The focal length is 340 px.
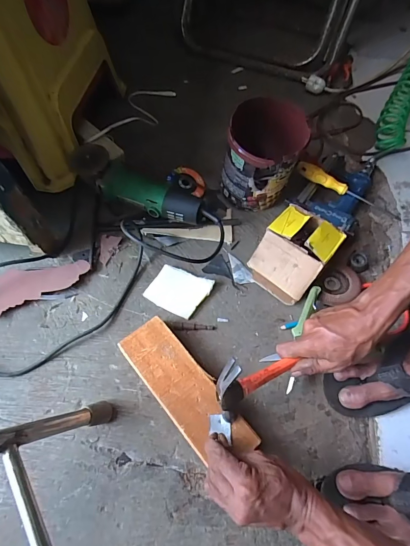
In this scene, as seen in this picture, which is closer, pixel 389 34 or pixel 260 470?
pixel 260 470

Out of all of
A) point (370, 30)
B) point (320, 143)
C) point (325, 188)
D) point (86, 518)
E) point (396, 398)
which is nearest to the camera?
point (86, 518)

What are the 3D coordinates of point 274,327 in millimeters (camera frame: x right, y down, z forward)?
(117, 91, 573)

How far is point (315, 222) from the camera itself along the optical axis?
62.5 centimetres

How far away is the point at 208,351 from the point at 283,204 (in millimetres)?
330

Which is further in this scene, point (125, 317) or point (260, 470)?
point (125, 317)

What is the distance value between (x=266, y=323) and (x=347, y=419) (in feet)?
0.610

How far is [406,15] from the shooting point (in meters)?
1.061

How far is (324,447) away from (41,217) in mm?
573

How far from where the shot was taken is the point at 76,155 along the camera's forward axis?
2.017ft

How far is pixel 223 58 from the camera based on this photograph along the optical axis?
34.68 inches

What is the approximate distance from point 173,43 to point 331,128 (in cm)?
51.2

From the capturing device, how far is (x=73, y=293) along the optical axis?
0.588 meters

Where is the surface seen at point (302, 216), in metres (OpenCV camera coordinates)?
(0.175, -0.101, 0.611)

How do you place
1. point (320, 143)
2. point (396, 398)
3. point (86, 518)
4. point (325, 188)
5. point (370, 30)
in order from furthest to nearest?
1. point (370, 30)
2. point (320, 143)
3. point (325, 188)
4. point (396, 398)
5. point (86, 518)

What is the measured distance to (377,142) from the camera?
74.3cm

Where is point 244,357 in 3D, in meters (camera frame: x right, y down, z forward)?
(0.064, 0.136, 0.547)

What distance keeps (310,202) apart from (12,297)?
563 millimetres

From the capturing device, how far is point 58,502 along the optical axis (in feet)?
1.469

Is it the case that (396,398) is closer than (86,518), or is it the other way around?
(86,518)

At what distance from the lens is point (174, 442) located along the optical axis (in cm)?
48.6

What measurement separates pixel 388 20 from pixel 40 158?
111.3 cm

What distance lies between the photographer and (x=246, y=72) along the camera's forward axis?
2.865ft
